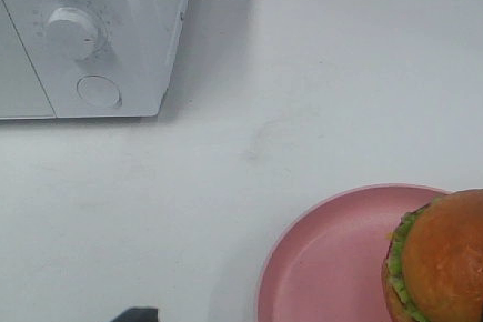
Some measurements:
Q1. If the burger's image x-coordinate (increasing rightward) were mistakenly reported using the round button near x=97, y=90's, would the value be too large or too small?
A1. too small

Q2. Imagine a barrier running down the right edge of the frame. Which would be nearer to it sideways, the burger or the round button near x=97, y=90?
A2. the burger

